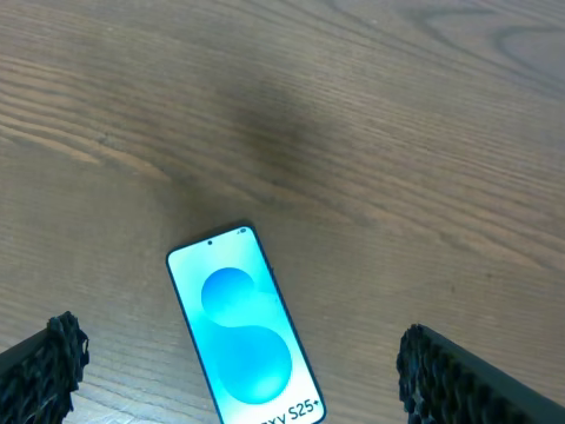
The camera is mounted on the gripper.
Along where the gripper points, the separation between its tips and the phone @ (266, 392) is twelve centimetres.
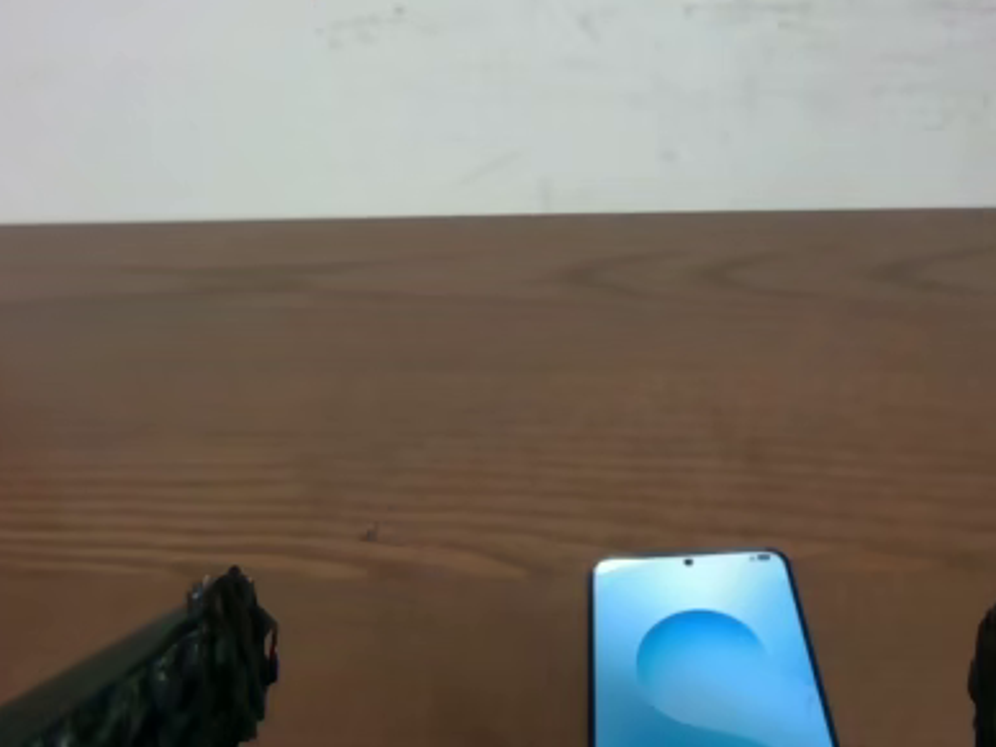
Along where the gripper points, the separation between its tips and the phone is eleven centimetres.
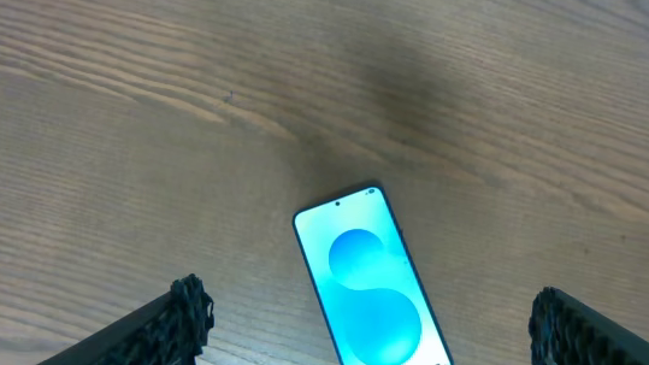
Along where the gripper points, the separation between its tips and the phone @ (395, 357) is twelve centimetres.
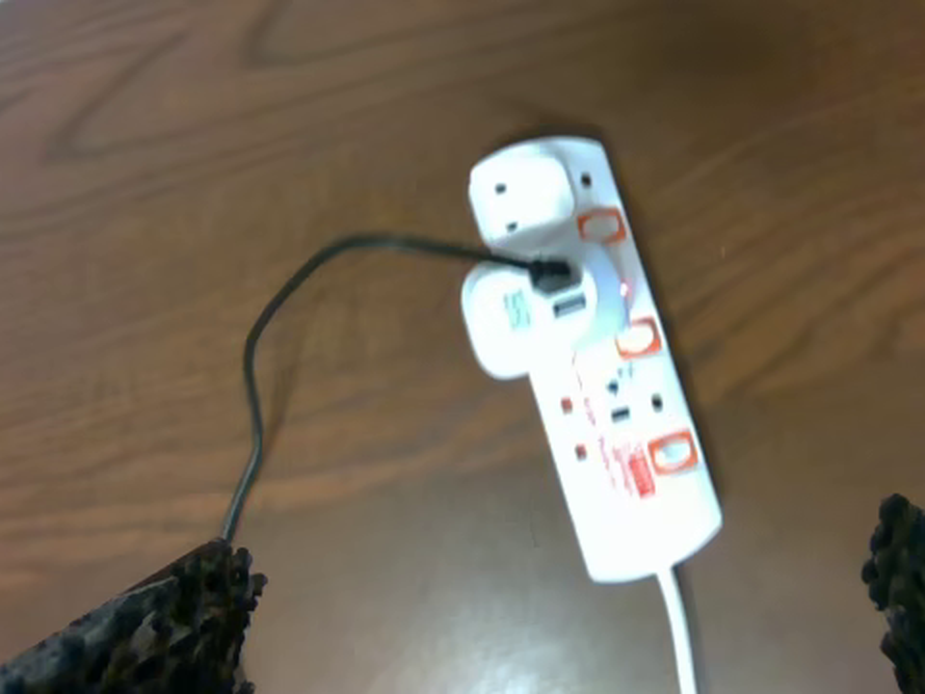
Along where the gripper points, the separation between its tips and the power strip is seventeen centimetres.
